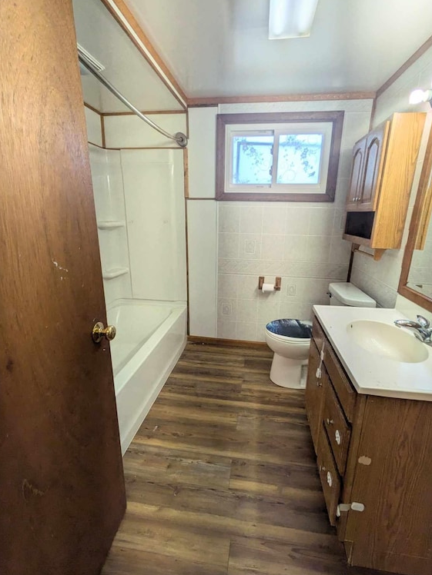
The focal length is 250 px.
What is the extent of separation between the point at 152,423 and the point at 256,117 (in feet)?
8.45

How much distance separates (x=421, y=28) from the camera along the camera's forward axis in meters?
1.21

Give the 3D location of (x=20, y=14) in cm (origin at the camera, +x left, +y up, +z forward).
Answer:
(43, 61, 54)

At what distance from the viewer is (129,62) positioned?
1496 millimetres

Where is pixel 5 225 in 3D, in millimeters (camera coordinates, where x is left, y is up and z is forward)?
(455, 137, 550)

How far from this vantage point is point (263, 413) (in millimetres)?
1815

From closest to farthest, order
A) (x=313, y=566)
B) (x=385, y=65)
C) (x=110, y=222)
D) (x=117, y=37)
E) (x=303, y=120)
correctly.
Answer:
(x=313, y=566) → (x=117, y=37) → (x=385, y=65) → (x=303, y=120) → (x=110, y=222)

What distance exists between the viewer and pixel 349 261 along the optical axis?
231 cm

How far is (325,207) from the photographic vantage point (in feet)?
7.29

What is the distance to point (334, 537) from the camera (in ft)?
3.76

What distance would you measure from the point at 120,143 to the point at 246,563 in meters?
3.03

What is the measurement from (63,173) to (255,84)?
1887 mm

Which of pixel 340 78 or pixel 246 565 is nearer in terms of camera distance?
pixel 246 565

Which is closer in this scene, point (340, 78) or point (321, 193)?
point (340, 78)

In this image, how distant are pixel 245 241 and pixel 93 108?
1821 millimetres

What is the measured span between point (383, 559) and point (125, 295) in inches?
103

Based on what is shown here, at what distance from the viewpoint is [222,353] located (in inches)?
102

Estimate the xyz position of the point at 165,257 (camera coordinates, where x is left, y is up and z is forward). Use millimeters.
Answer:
(519, 321, 2613)

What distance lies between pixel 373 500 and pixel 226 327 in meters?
1.85

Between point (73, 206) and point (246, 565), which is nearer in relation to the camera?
point (73, 206)

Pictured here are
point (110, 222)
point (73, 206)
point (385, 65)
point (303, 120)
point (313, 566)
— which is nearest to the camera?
point (73, 206)

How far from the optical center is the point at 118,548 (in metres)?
1.13

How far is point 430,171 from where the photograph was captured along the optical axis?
1.26 m
